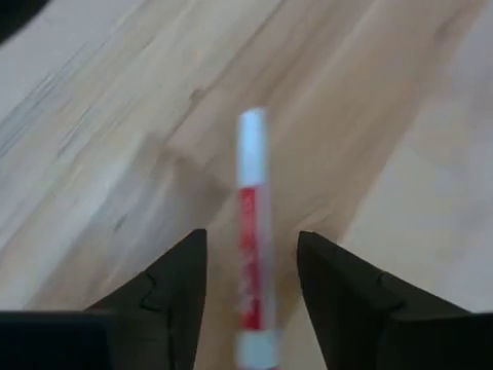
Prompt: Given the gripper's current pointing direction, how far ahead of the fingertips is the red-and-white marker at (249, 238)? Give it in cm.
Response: That'd be 1.2 cm.

